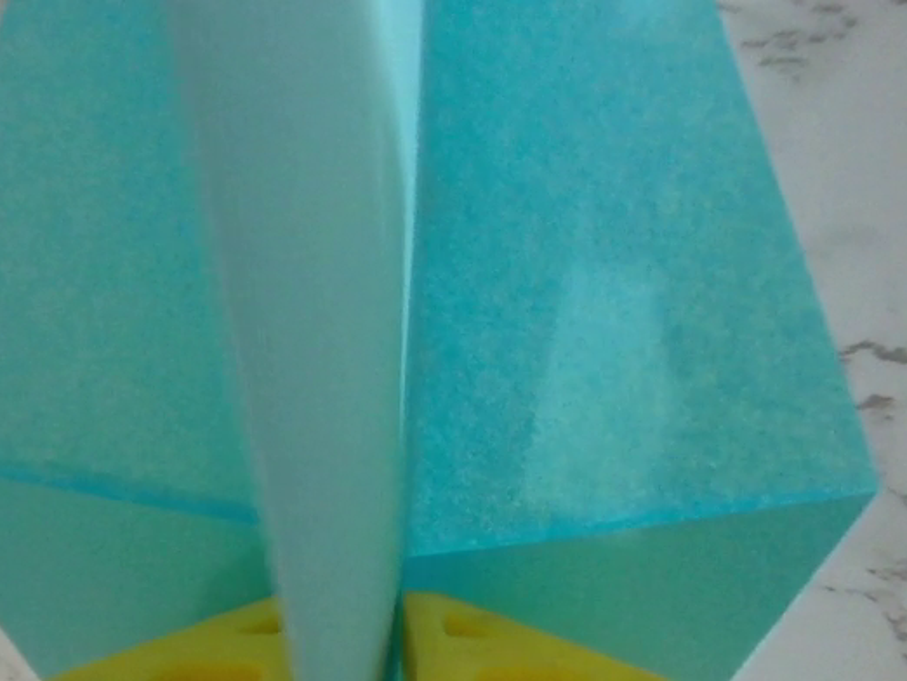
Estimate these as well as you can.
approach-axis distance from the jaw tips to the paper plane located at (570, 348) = 0.012 m
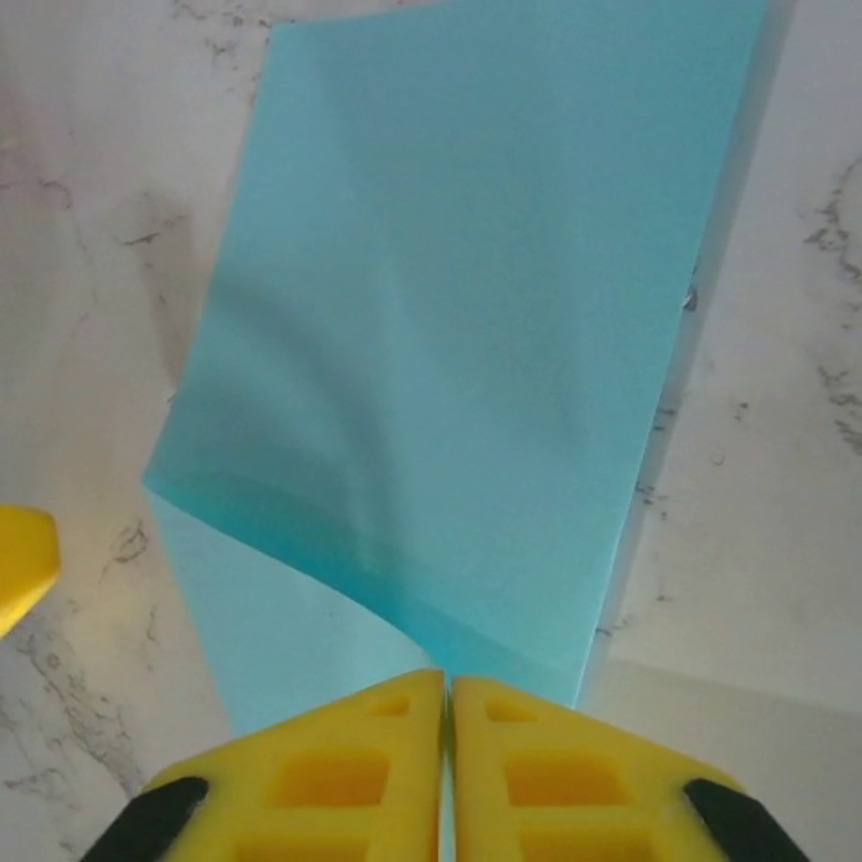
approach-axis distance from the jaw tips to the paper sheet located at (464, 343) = 0.043 m
